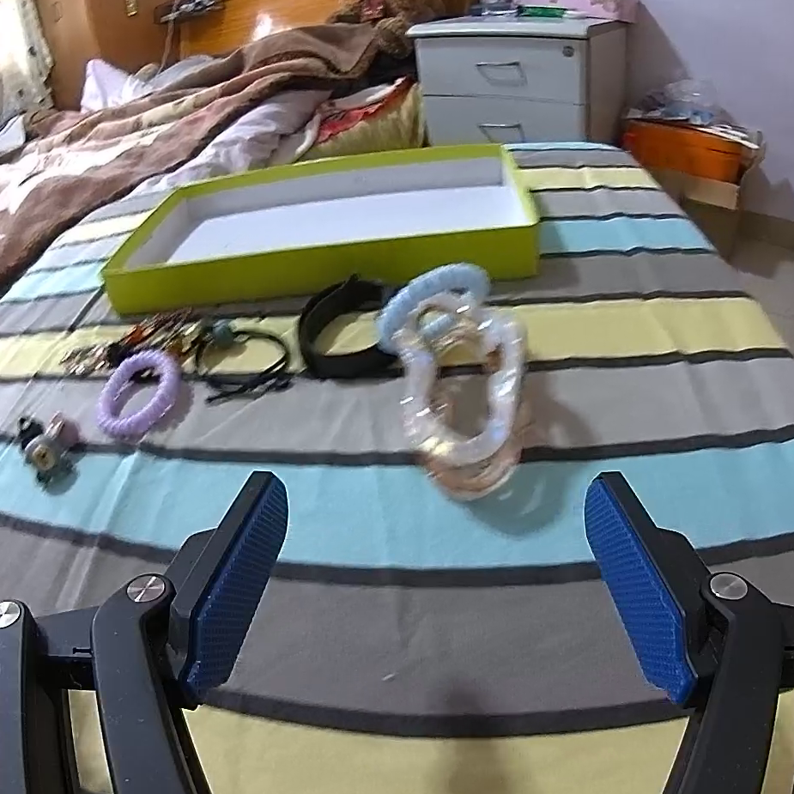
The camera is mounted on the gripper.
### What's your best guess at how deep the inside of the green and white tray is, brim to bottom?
31 mm

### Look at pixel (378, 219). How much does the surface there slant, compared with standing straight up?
89 deg

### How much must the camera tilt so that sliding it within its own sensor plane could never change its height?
46 deg

